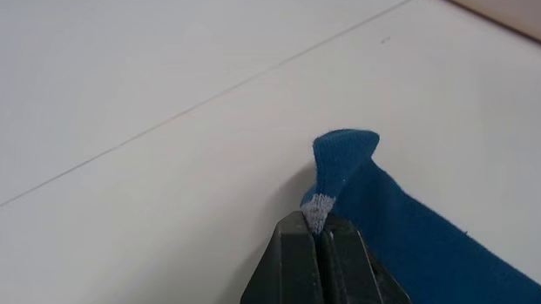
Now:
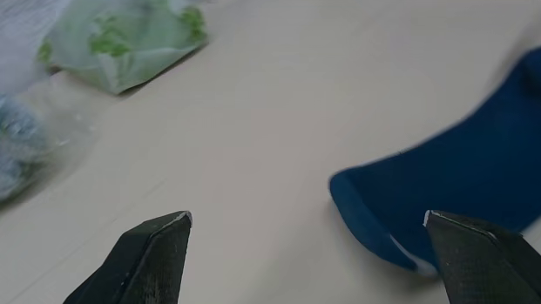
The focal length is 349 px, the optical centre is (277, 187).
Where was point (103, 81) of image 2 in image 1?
out of view
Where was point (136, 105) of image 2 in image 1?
out of view
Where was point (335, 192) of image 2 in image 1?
moved
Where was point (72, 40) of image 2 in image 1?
out of view
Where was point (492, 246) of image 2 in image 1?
on the gripper
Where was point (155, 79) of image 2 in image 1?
out of view
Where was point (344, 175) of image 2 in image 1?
moved
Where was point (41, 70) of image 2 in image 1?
out of view
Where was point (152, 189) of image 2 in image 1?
out of view
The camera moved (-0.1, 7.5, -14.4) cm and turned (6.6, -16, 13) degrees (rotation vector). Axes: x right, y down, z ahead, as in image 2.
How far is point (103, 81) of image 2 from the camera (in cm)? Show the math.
Same point in image 1: out of view, so can't triangulate
Depth ≈ 40.5 cm
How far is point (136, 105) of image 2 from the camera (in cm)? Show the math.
Same point in image 1: out of view, so can't triangulate
Depth ≈ 38.1 cm
